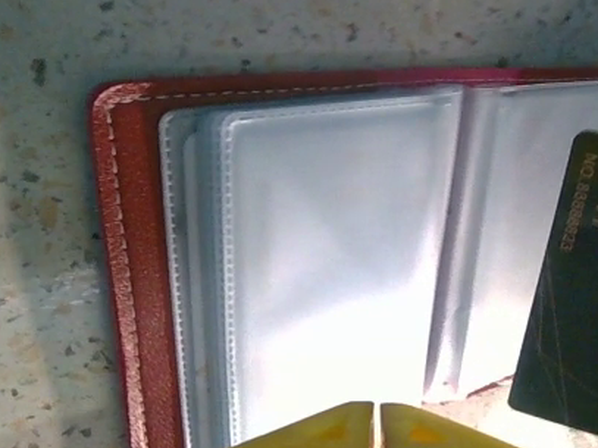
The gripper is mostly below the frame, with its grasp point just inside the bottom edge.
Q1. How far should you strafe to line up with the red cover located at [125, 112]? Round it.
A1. Estimate: 4 centimetres left.

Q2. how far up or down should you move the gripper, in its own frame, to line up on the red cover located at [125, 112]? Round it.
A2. You'd move 5 centimetres up.

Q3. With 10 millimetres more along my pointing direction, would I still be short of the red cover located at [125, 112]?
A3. Yes

